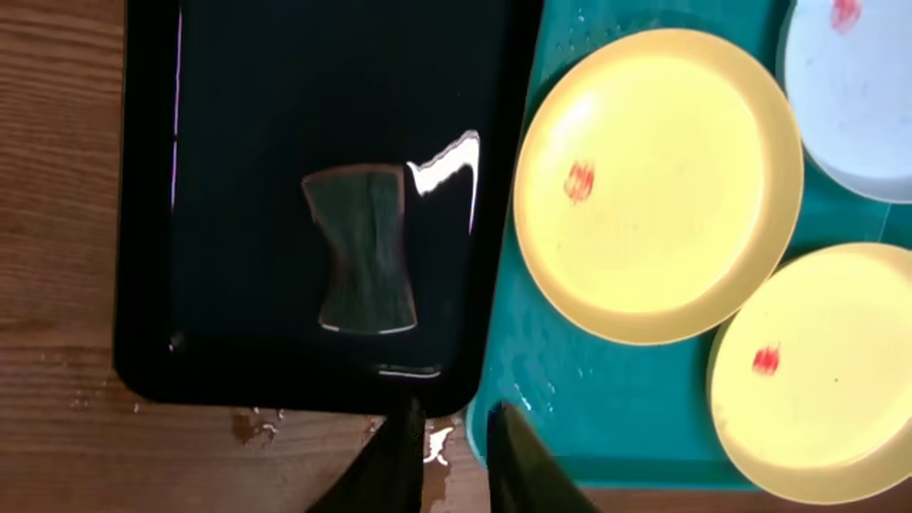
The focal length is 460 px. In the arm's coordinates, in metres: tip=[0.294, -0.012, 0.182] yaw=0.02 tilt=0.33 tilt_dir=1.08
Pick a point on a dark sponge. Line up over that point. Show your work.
Dark sponge: pixel (362, 250)
Going straight down, the gripper lands at: (406, 268)
Gap right in the picture ≈ -0.023 m
Gap up in the picture ≈ 0.011 m
Picture right, in the arm's axes = (cos(yaw), sin(yaw)) = (cos(0.02), sin(0.02)) = (1.000, 0.020)
Picture up, in the arm's axes = (-sin(yaw), cos(yaw)) = (-0.020, 1.000)
Move = gap right * picture right + gap up * picture up = -0.023 * (1.000, 0.020) + 0.011 * (-0.020, 1.000) = (-0.023, 0.011) m
Goal = tip + move = (0.294, -0.012) + (-0.023, 0.011) = (0.271, -0.001) m
Length of the move = sqrt((-0.023)^2 + 0.011^2) = 0.025 m
Lined up already (within 0.02 m)? 0.025 >= 0.02, so no
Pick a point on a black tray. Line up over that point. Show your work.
Black tray: pixel (228, 116)
Going straight down, the gripper lands at: (406, 268)
Gap right in the picture ≈ -0.093 m
Gap up in the picture ≈ 0.082 m
Picture right, in the arm's axes = (cos(yaw), sin(yaw)) = (cos(0.02), sin(0.02)) = (1.000, 0.020)
Picture up, in the arm's axes = (-sin(yaw), cos(yaw)) = (-0.020, 1.000)
Move = gap right * picture right + gap up * picture up = -0.093 * (1.000, 0.020) + 0.082 * (-0.020, 1.000) = (-0.095, 0.080) m
Goal = tip + move = (0.294, -0.012) + (-0.095, 0.080) = (0.199, 0.068) m
Length of the move = sqrt((-0.095)^2 + 0.080^2) = 0.124 m
Lined up already (within 0.02 m)? 0.124 >= 0.02, so no
